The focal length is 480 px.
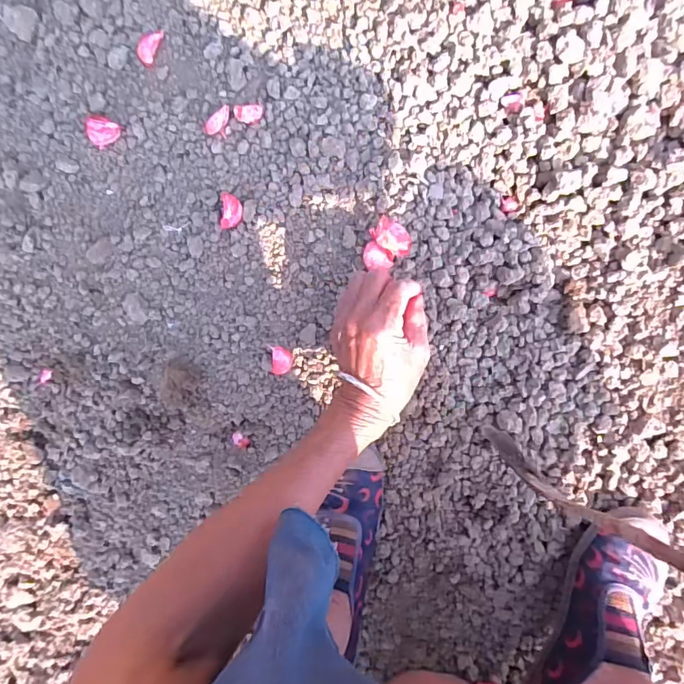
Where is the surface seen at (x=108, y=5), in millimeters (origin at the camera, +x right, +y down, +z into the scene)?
(-218, -314, 443)

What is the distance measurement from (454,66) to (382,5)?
0.083 m

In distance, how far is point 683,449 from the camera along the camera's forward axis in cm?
44.8

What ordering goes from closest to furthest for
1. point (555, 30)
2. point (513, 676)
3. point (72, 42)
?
1. point (555, 30)
2. point (72, 42)
3. point (513, 676)

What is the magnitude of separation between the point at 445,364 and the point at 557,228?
0.532ft

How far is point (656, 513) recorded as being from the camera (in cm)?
45.4

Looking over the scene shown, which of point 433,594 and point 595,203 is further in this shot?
point 433,594

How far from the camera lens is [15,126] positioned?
1.534ft

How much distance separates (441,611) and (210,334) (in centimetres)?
37.2

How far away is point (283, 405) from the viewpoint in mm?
473

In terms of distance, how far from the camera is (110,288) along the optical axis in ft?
1.578

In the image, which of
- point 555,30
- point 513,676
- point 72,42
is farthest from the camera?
point 513,676

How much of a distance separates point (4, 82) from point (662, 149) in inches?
24.58

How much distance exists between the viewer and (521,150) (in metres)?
0.425

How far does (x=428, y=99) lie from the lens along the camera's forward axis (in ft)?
1.401

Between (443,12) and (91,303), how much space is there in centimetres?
43.0

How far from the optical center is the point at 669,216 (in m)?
0.431

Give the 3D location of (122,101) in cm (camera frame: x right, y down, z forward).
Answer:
(-21.1, -23.2, 45.7)

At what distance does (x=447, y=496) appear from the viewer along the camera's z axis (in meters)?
0.483

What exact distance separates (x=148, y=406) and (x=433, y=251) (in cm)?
32.8

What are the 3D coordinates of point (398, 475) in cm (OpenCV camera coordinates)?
(5.7, 13.4, 47.9)

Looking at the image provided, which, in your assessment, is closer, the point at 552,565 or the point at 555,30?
the point at 555,30
